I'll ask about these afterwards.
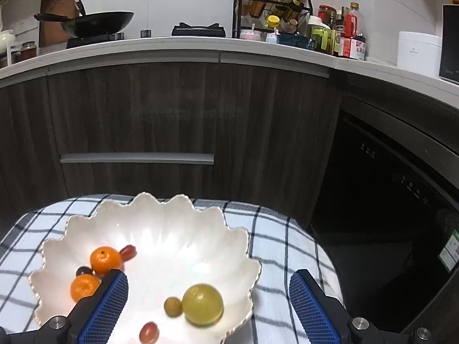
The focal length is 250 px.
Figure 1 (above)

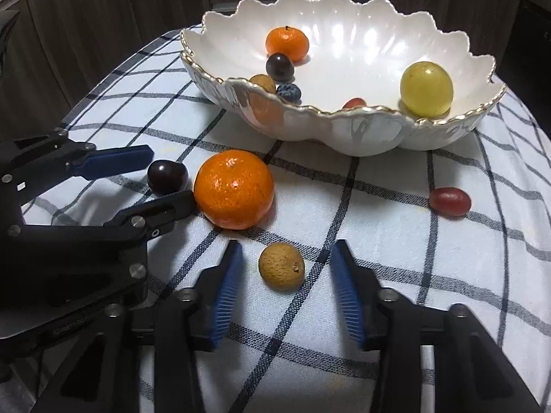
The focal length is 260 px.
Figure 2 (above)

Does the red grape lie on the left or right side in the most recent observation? right
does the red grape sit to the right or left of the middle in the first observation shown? left
